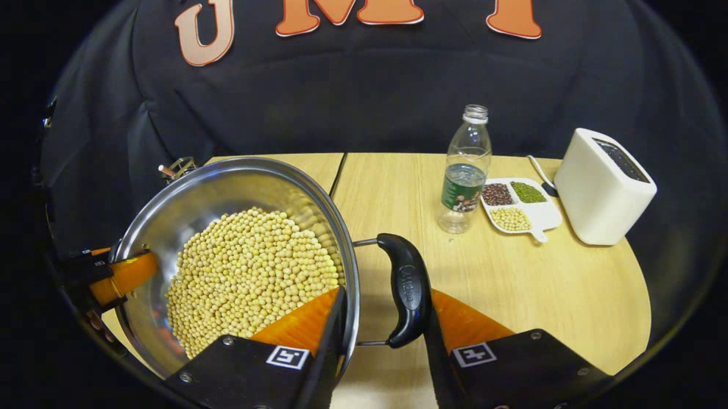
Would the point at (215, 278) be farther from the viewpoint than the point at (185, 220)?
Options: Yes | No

No

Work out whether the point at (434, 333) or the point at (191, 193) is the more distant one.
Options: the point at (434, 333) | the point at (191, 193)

the point at (191, 193)

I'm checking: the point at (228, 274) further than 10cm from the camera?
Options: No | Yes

Yes

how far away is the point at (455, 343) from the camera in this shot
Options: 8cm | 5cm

8cm

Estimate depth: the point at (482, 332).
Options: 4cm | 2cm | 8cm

8cm

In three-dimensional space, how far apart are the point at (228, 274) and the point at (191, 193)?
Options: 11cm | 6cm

11cm

